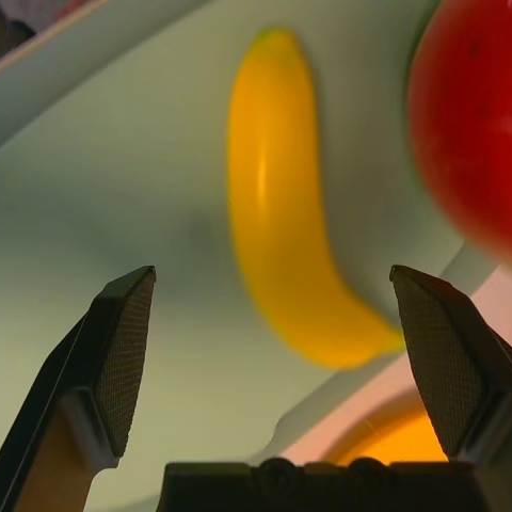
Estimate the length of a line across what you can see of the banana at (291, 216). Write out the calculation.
True size ≈ 14.5 cm
Edge pixels: (240, 67), (343, 368)
Size in the image = sqrt((343 - 240)^2 + (368 - 67)^2) = 318 px
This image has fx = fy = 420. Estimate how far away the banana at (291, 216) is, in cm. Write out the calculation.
Distance from the camera = focal length * true size / size in the image = 420 * 14.5 / 318 = 19.2 cm
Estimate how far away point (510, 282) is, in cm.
24.6
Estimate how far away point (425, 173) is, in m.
0.20
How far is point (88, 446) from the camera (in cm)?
8.3
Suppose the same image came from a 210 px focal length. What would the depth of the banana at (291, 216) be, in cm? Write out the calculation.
Distance from the camera = focal length * true size / size in the image = 210 * 14.5 / 318 = 9.6 cm
